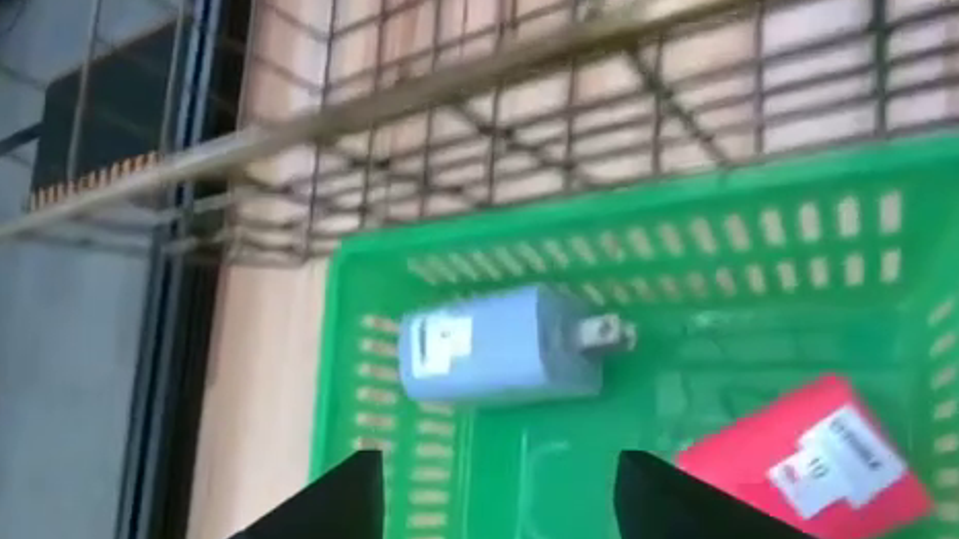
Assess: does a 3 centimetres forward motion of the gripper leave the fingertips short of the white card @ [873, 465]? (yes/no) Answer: no
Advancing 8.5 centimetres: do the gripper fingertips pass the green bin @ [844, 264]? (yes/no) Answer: yes
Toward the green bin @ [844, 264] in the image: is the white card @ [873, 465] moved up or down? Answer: up
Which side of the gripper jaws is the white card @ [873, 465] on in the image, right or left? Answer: right
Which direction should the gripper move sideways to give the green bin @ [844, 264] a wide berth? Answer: left
